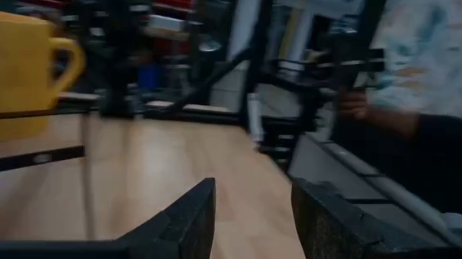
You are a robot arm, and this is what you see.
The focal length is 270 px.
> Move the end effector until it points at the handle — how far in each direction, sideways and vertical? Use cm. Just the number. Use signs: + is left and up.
(17.8, 6.0)
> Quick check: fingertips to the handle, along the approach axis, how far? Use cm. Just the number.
17.9
